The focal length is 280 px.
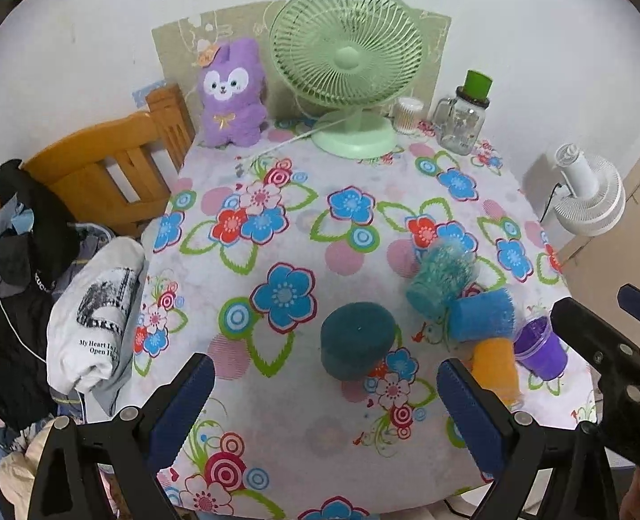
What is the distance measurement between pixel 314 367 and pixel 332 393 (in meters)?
0.037

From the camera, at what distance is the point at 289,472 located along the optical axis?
0.238 metres

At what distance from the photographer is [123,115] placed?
0.477 m

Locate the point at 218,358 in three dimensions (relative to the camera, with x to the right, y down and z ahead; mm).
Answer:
(-126, 120, 308)

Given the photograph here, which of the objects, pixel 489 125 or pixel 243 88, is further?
pixel 489 125

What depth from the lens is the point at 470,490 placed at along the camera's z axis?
0.209m

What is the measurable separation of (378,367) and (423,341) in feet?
0.224

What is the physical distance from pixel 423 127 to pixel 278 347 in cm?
57.1

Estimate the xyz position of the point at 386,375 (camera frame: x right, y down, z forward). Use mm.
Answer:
(79, 135, 297)

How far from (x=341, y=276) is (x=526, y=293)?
0.304 m

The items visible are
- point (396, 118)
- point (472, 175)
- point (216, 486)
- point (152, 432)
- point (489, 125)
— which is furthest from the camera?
point (489, 125)

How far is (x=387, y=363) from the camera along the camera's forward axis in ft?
1.002

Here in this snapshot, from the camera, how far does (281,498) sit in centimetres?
22.0

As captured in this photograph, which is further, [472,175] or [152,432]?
[472,175]

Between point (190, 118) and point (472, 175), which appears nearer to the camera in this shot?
point (472, 175)

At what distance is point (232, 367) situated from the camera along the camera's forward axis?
0.303m

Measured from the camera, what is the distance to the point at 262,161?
1.617ft

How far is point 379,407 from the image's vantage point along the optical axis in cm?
27.8

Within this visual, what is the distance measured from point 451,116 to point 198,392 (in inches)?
23.50

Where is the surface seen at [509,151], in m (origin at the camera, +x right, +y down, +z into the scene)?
(0.586, -0.351, 0.659)

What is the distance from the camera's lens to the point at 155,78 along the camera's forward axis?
0.428 meters

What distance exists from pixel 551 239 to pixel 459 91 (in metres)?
1.217

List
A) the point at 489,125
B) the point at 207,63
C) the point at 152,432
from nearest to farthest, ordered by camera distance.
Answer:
1. the point at 152,432
2. the point at 207,63
3. the point at 489,125
